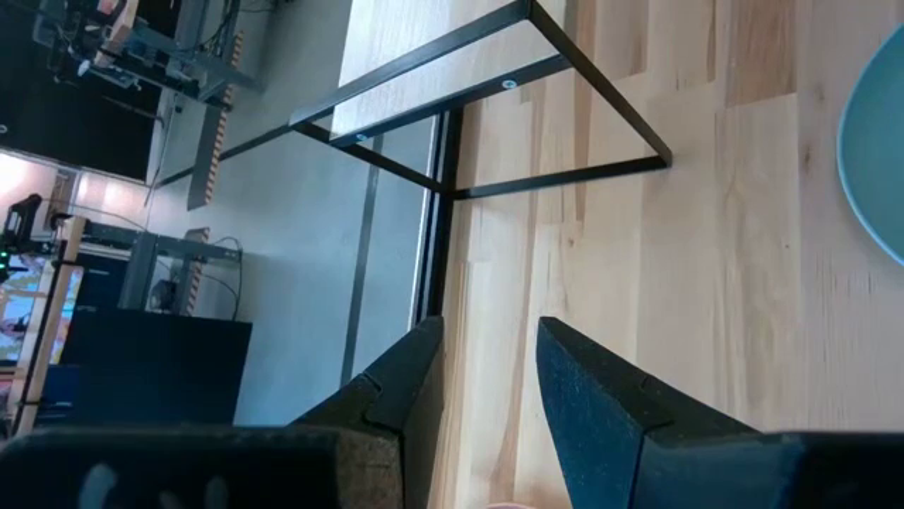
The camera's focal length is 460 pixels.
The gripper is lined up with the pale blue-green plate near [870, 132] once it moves 207 mm right and 37 mm up.
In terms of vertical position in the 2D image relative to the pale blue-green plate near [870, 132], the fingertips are further down.
